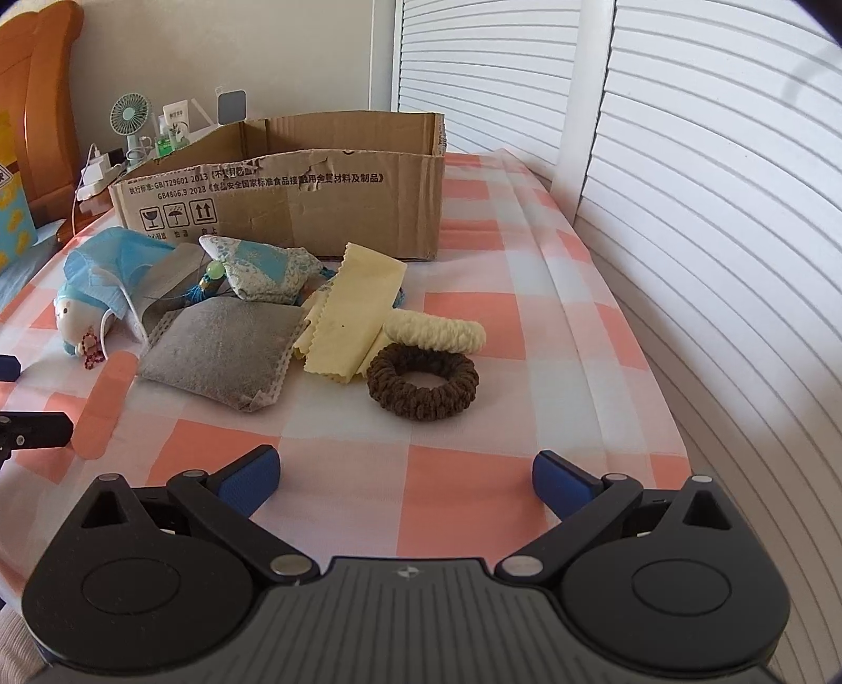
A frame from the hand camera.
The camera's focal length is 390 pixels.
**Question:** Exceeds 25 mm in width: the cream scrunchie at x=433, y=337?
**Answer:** no

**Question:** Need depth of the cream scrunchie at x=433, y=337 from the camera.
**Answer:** 16.7 cm

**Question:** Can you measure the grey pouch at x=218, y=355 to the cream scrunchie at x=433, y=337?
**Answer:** 10.3 cm

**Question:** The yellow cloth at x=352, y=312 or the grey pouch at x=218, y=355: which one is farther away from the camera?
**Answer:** the yellow cloth

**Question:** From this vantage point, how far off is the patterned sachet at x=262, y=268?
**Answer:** 19.3 cm

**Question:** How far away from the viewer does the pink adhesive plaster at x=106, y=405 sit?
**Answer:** 15.7 cm

